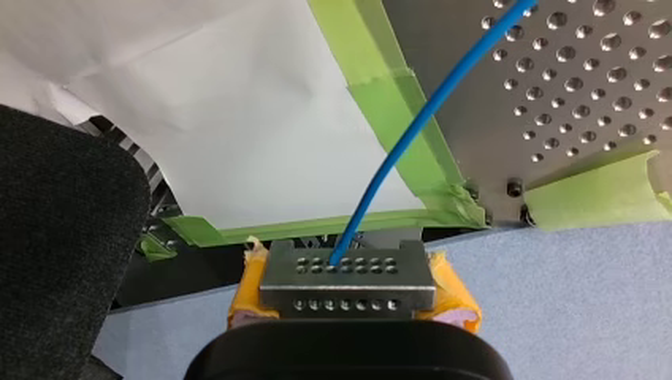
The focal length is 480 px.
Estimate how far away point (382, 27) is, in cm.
26.0
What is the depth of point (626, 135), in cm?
27.3
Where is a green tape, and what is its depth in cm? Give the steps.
Position in the image: (606, 197)
Opposite edges: (536, 221), (652, 187)
Span in pixels = √((652 - 536)² + (221 - 187)²) = 121 px
True span ≈ 7.3 cm
Depth = focal length × true span / span in pixels = 480 × 7.3 / 121 = 29.0 cm
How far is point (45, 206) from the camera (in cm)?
41.5
